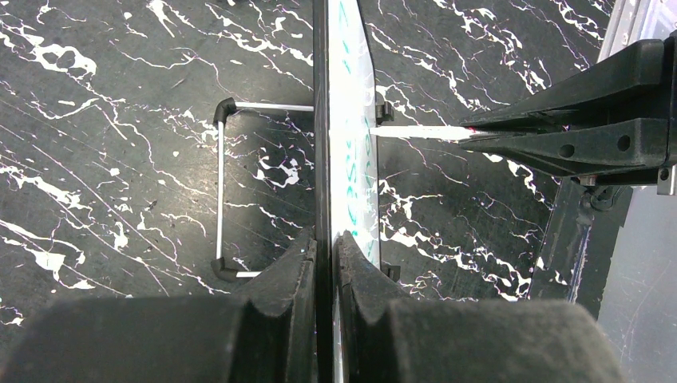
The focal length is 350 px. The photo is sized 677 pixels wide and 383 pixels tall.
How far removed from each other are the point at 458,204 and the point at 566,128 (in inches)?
6.46

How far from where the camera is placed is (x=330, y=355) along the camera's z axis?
115 mm

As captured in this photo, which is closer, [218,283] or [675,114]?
[675,114]

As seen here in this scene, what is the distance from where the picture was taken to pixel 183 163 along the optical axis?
29.4cm

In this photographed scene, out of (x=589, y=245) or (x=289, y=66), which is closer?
(x=289, y=66)

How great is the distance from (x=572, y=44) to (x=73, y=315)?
0.62 m

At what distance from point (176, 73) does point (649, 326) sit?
0.67 metres

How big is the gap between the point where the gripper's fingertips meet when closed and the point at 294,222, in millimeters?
176

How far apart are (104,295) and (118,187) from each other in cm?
8.5

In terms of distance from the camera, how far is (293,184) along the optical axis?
0.33 m

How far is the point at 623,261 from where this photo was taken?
18.66 inches

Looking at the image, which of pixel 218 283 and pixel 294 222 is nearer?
pixel 218 283

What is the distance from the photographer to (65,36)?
0.901ft

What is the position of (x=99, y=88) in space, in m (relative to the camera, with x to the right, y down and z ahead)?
(-0.190, -0.088, 0.279)

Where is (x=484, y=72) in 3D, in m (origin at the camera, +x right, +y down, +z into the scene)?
(0.188, -0.152, 0.422)

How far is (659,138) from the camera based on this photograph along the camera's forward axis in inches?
6.30

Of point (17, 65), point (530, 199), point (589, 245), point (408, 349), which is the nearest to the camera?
point (408, 349)

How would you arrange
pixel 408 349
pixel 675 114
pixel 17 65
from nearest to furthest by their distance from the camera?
pixel 408 349 < pixel 675 114 < pixel 17 65

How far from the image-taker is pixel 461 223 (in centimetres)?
38.7

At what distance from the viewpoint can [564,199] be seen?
1.467 ft

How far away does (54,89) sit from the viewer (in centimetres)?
26.9

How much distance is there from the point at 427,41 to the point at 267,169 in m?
0.24

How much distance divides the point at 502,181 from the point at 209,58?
1.148 feet

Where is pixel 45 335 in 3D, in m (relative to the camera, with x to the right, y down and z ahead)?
(-0.027, 0.013, 0.031)

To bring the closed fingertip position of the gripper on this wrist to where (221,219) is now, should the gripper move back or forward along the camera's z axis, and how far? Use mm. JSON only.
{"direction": "forward", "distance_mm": 151}

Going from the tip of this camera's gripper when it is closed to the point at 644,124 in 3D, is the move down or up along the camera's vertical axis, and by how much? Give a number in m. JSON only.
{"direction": "up", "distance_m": 0.051}

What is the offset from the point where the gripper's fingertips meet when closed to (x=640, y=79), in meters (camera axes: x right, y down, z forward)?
(0.152, -0.074, 0.016)
